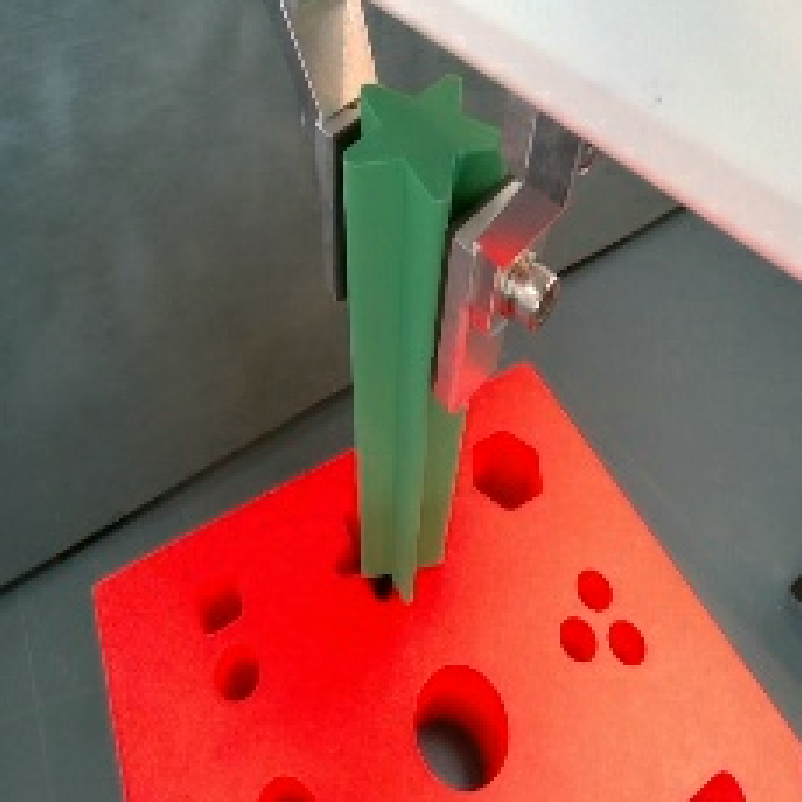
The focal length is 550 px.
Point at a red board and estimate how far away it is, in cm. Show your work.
Position in the image: (257, 681)
Endpoints: (99, 621), (712, 621)
Size in the image = 712 - 99 = 613 px
Physical size ≈ 25.5 cm
Depth = focal length * physical size / size in the image = 550 * 25.5 / 613 = 22.9 cm
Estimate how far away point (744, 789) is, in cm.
19.7
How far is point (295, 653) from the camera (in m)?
0.219
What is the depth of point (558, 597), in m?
0.233
